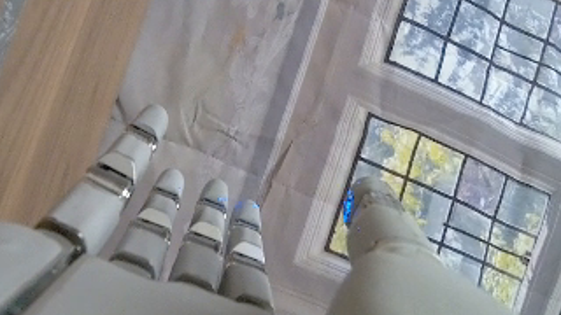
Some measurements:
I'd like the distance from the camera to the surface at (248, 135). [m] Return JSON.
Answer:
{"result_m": 0.464}
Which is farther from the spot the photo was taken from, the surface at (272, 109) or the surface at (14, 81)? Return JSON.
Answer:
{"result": "surface at (272, 109)"}
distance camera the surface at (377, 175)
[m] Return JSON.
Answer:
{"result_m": 0.494}
